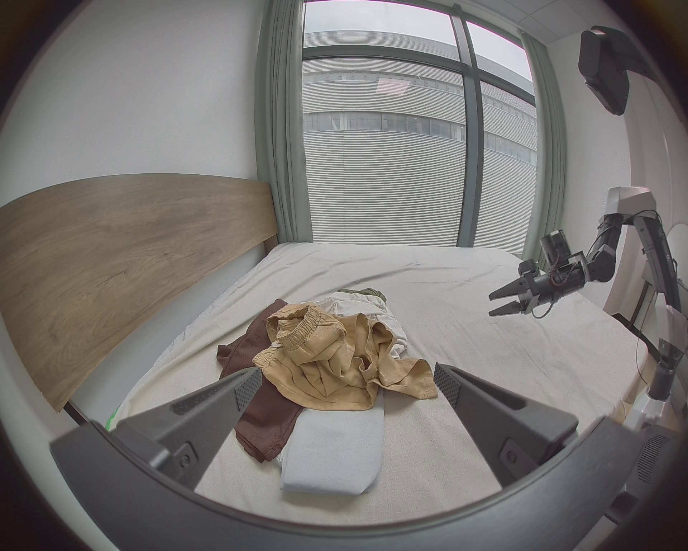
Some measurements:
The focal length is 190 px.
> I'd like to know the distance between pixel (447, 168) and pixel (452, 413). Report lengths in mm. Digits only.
1680
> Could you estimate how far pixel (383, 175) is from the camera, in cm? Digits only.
134.0
